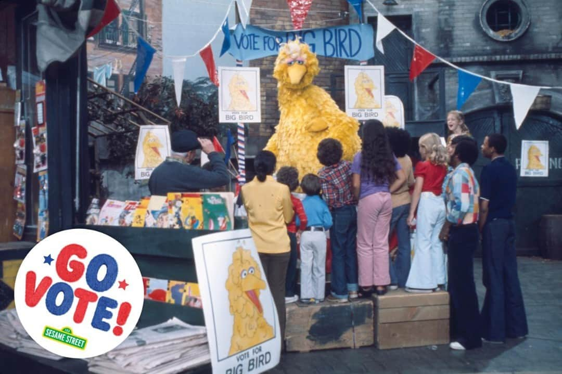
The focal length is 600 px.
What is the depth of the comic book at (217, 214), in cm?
323.0
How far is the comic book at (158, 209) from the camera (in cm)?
344.3
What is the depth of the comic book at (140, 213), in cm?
355.1
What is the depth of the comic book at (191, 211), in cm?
325.6
